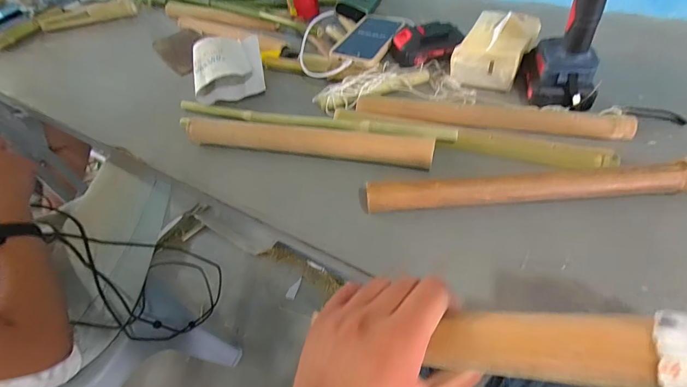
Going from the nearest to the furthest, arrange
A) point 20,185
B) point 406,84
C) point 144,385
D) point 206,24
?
point 406,84, point 20,185, point 206,24, point 144,385

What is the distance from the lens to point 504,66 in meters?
0.481

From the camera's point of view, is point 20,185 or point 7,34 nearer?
point 20,185

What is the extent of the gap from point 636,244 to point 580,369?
0.234 meters

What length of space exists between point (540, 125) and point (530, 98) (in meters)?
0.065

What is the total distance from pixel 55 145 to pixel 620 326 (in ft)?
4.757

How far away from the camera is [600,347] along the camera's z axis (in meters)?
0.164

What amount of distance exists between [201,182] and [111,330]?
0.466 meters

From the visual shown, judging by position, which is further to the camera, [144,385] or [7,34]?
[144,385]

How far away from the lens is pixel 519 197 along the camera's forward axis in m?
0.357

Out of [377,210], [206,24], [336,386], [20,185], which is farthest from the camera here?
[206,24]

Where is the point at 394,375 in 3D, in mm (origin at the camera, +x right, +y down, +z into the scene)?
(27, 98, 189)

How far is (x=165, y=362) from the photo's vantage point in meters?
1.054

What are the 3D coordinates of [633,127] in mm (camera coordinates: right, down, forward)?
(343, -78, 414)

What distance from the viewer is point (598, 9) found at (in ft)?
1.312

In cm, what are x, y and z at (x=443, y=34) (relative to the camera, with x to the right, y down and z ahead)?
(16.1, -25.7, 56.5)

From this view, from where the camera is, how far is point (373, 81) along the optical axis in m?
0.530

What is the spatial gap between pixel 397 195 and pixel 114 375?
728mm

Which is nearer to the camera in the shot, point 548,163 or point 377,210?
point 377,210

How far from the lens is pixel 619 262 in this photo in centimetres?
32.2

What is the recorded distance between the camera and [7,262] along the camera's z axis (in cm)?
50.2

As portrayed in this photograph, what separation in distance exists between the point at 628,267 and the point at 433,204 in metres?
0.180

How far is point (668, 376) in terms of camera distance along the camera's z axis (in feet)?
0.490
